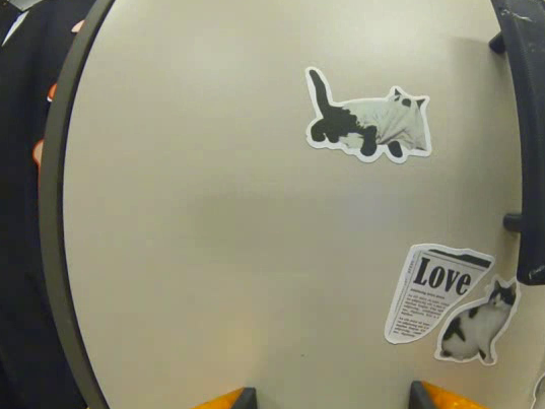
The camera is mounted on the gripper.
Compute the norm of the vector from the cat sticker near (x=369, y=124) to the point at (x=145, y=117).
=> approximately 4.3 inches
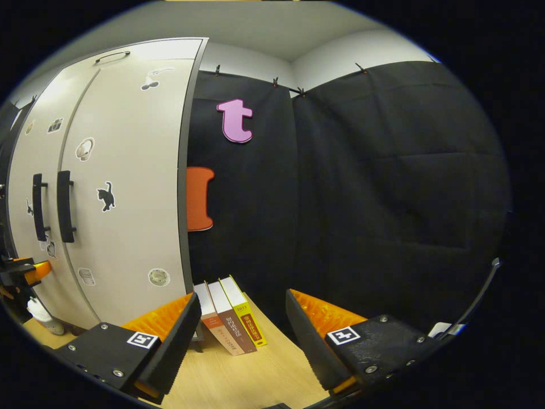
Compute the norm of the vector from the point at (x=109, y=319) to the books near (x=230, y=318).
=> approximately 11.5 inches
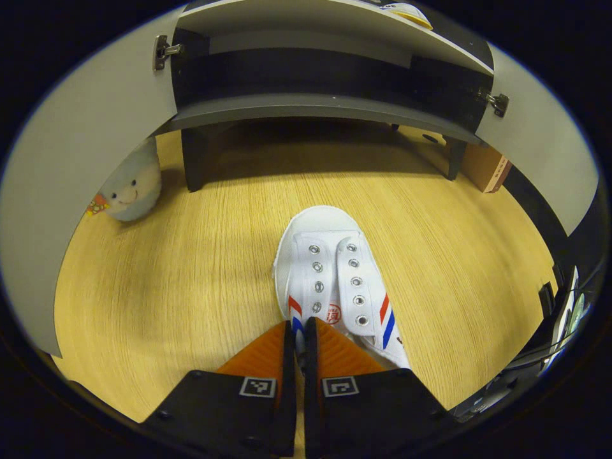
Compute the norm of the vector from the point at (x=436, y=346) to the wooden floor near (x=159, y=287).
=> approximately 11.5 inches
